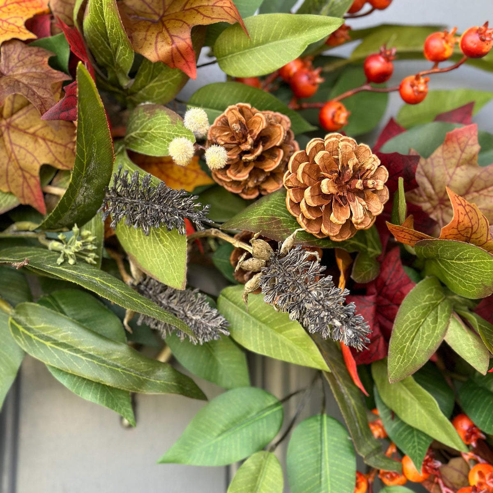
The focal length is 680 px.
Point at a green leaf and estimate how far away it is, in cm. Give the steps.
Location: (93, 354)
Edges: (9, 320), (204, 397)
Span in pixels = √((204 − 9)² + (397 − 320)²) = 210 px
True span ≈ 10.2 cm
Depth = focal length × true span / span in pixels = 680 × 10.2 / 210 = 33.0 cm
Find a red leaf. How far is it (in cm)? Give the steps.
Location: (352, 367)
Edges: (341, 342), (367, 396)
Span in pixels = √((367 − 341)² + (396 − 342)²) = 60 px
True span ≈ 2.9 cm
Depth = focal length × true span / span in pixels = 680 × 2.9 / 60 = 32.9 cm
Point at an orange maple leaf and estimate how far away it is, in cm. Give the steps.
Location: (173, 171)
Edges: (128, 154), (213, 183)
Span in pixels = √((213 − 128)² + (183 − 154)²) = 90 px
True span ≈ 4.8 cm
Depth = focal length × true span / span in pixels = 680 × 4.8 / 90 = 36.3 cm
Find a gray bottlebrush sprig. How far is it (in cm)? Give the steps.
Location: (150, 204)
Edges: (105, 194), (210, 221)
Span in pixels = √((210 − 105)² + (221 − 194)²) = 108 px
True span ≈ 4.9 cm
Depth = focal length × true span / span in pixels = 680 × 4.9 / 108 = 30.9 cm
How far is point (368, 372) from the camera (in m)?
0.373
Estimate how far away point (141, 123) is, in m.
0.336
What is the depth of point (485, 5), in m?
0.467
